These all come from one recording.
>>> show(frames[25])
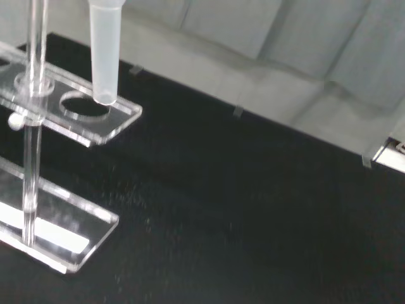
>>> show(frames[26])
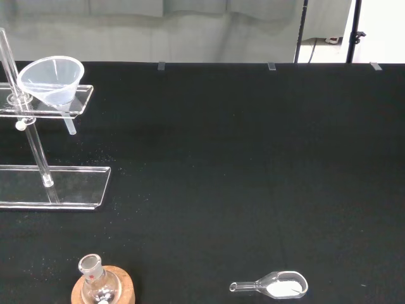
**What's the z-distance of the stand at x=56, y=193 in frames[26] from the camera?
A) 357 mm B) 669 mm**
B

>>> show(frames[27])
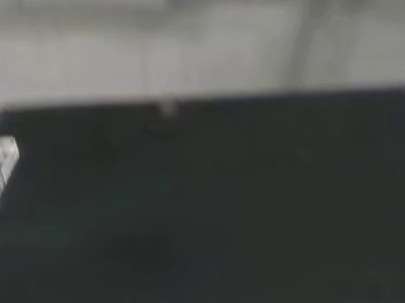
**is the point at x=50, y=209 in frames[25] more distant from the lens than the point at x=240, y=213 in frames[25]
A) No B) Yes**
A

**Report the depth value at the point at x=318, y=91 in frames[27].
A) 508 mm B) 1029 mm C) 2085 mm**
B

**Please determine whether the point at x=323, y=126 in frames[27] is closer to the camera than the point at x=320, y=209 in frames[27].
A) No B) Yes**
A

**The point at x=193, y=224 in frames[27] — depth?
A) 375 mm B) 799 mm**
B

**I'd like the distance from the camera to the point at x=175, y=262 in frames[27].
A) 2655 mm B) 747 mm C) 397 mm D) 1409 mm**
B

